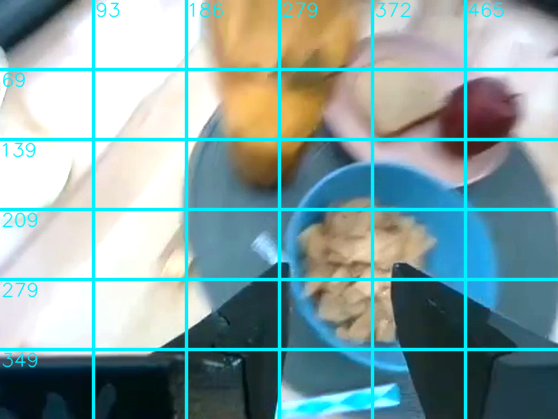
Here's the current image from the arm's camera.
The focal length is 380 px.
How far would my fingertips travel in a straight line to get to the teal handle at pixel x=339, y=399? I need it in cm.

~21.1 cm

